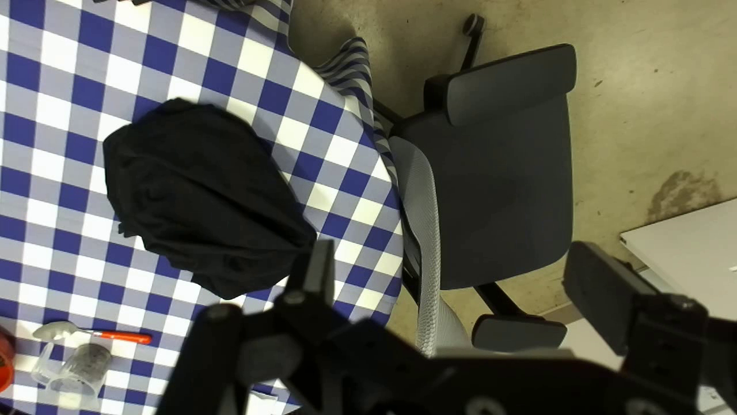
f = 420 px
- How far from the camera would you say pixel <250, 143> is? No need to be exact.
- Close to 60 cm.
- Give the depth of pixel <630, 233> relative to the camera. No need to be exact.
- 181 cm.
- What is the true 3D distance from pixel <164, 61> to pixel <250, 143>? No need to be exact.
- Around 16 cm, point to point.
